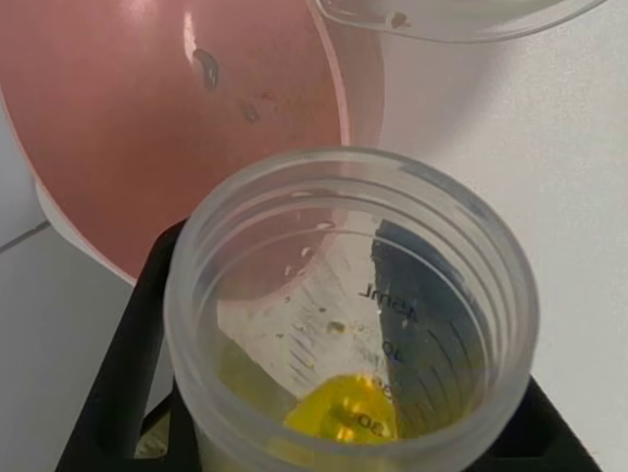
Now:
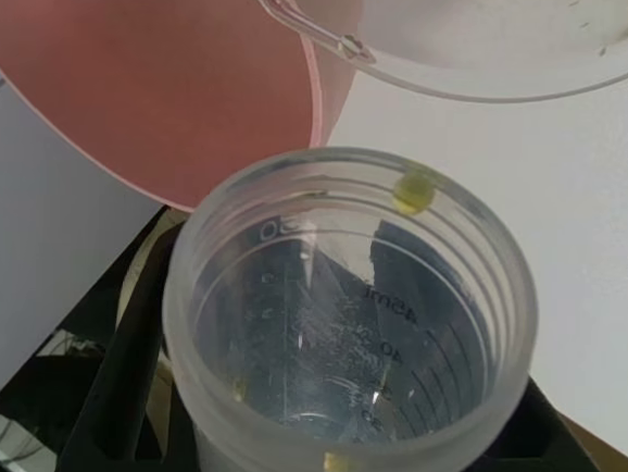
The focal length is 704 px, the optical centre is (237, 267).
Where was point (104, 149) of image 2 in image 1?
[127, 256]
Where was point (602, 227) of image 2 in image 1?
[599, 349]
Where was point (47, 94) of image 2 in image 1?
[80, 205]
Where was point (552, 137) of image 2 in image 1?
[544, 256]
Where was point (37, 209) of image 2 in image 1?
[27, 382]
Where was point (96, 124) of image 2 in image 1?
[121, 235]
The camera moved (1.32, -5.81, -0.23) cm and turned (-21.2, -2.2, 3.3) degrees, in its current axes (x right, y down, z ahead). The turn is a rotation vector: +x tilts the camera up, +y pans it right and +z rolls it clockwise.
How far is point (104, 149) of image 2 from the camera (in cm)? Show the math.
Match in image 1: (127, 256)
Lens distortion: small
Corrected for the turn = (127, 256) rotated by (21.2, 2.2, -3.3) degrees = (139, -11)
Shift in y = -11 − 149 = -160 px
Pixels from centre = -11 − 267 = -278 px
Depth = (focal length × move down − pixels from centre × move ahead) ÷ shift = (704 × (-5.81) − (-278) × (-0.23)) ÷ (-160) = (-4090.24 − 63.94) ÷ (-160) = -4154.18 ÷ (-160) = 26.0 cm
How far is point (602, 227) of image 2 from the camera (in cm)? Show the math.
Match in image 1: (599, 349)
Lens distortion: small
Corrected for the turn = (599, 349) rotated by (21.2, 2.2, -3.3) degrees = (643, 60)
Shift in y = 60 − 227 = -167 px
Pixels from centre = 60 − 267 = -207 px
Depth = (focal length × move down − pixels from centre × move ahead) ÷ shift = (704 × (-5.81) − (-207) × (-0.23)) ÷ (-167) = (-4090.24 − 47.61) ÷ (-167) = -4137.85 ÷ (-167) = 24.8 cm
